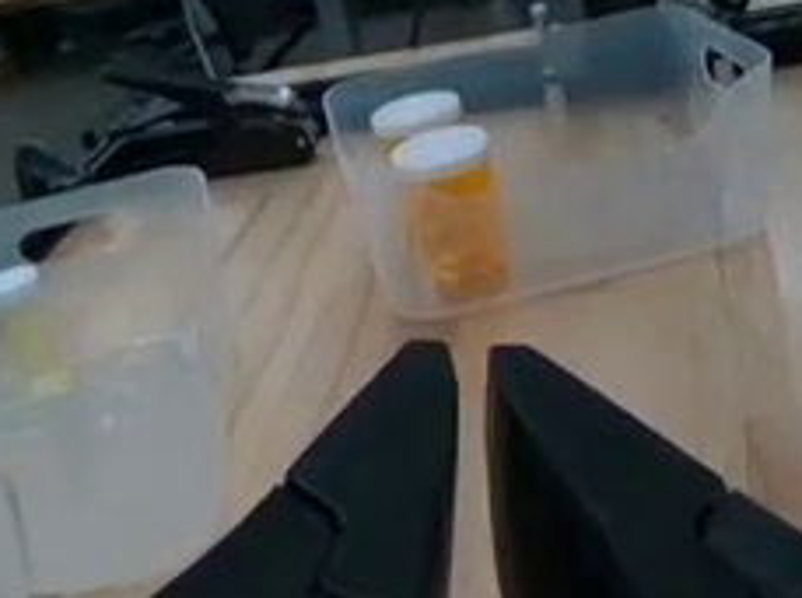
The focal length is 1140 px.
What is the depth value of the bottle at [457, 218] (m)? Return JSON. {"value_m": 0.508}
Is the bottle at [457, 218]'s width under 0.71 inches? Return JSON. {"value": false}
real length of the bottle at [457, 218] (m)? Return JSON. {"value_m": 0.080}
